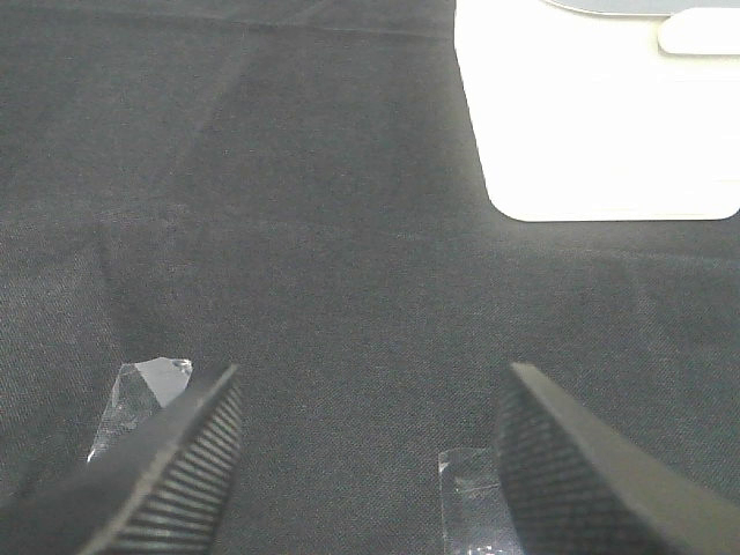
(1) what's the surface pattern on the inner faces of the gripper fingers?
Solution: They have a row of parallel ridges.
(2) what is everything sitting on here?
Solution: A dark, slightly creased fabric cloth.
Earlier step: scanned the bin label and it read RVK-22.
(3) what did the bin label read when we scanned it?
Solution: RVK-22
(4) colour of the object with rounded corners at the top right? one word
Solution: White
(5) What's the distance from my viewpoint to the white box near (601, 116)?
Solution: 40.5 cm.
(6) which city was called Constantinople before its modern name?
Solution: Istanbul
